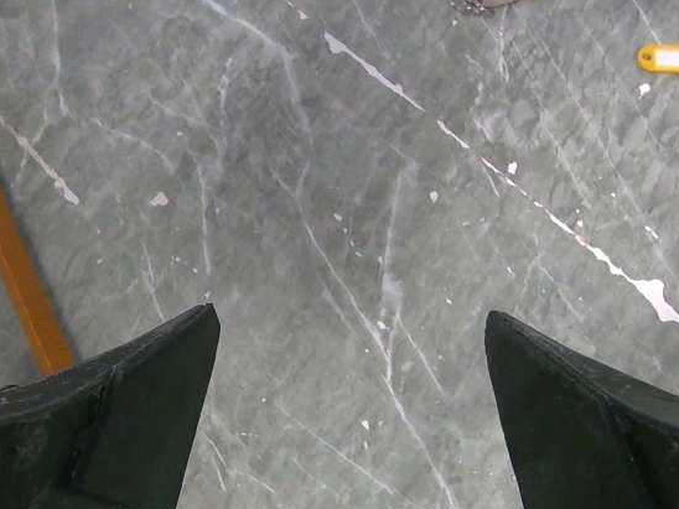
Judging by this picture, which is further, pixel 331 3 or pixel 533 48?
pixel 331 3

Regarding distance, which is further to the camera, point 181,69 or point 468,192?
point 181,69

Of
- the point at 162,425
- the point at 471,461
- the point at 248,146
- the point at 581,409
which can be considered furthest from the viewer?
the point at 248,146

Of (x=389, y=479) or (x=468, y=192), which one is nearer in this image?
(x=389, y=479)

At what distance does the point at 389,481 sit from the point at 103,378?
271 millimetres

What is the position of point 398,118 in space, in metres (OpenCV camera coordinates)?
(0.044, -0.101, 0.359)

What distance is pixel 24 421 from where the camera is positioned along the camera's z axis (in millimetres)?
69

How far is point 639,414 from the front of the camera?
0.074 m

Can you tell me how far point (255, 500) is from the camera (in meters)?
0.326

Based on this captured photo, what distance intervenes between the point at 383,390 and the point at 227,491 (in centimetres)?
12.7

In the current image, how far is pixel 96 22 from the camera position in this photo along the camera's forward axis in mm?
402

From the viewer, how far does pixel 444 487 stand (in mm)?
314

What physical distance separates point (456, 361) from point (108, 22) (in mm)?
382

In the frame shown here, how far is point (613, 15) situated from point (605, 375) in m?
0.360

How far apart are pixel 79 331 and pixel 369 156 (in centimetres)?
24.9

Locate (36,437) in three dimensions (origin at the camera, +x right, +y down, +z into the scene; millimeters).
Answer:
(-45, 27, 72)

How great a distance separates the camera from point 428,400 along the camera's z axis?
1.063 feet

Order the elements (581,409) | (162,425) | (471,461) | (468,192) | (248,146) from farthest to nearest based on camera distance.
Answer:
(248,146) > (468,192) > (471,461) > (162,425) > (581,409)

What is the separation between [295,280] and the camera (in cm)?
34.8

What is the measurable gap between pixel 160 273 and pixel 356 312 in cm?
14.7

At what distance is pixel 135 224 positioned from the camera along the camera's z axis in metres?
0.369

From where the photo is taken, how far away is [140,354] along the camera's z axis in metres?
0.105

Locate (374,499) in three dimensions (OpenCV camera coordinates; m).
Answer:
(0.023, 0.163, 0.318)
